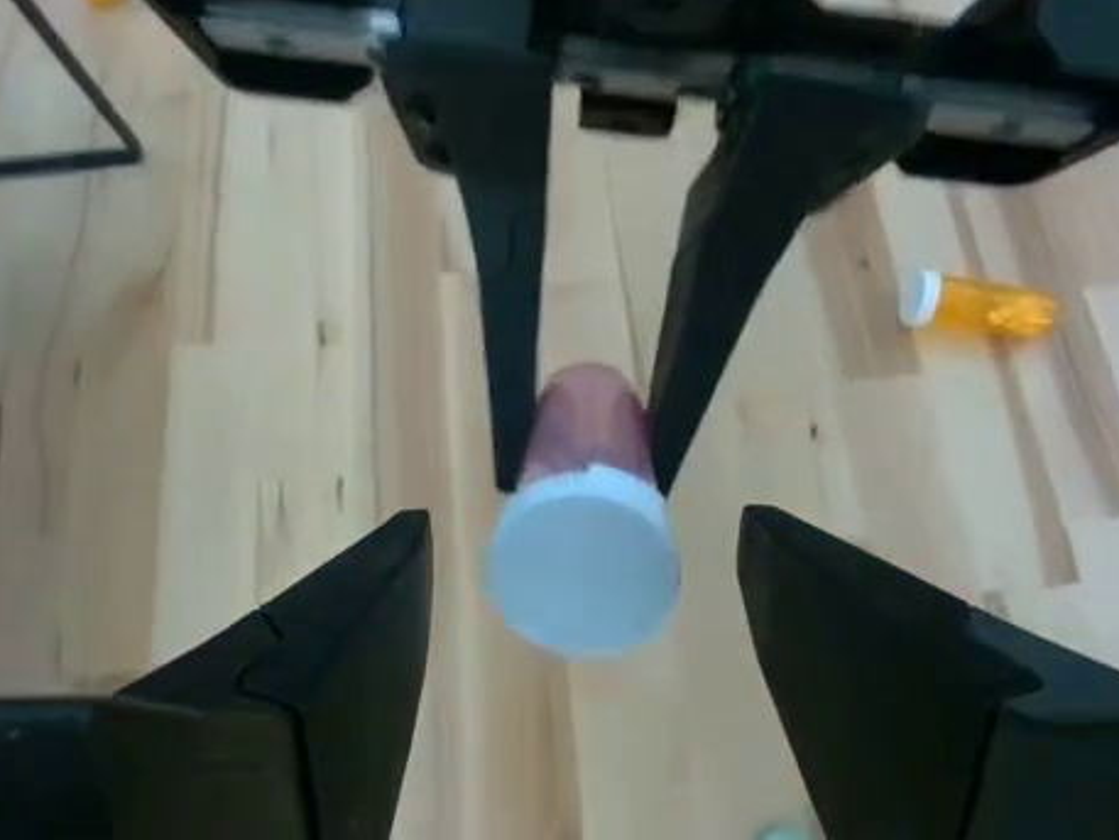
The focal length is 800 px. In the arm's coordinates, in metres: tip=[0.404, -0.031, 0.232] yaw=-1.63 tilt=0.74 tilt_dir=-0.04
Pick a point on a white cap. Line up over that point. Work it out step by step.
White cap: at (581, 559)
Where the gripper would land: (585, 545)
Offset right in the image ≈ -0.002 m
Offset up in the image ≈ -0.003 m
Image right, in the arm's axes = (cos(yaw), sin(yaw)) = (cos(-1.63), sin(-1.63)) = (-0.059, -0.998)
Image up, in the arm's axes = (-sin(yaw), cos(yaw)) = (0.998, -0.059)
Move = offset right × image right + offset up × image up = -0.002 × (-0.059, -0.998) + (-0.003) × (0.998, -0.059) = (-0.003, 0.002) m
New position = tip + move = (0.404, -0.031) + (-0.003, 0.002) = (0.401, -0.029) m
Length of the move = √((-0.003)² + 0.002²) = 0.004 m
Already lined up (within 0.02 m)? 0.004 < 0.02, so yes
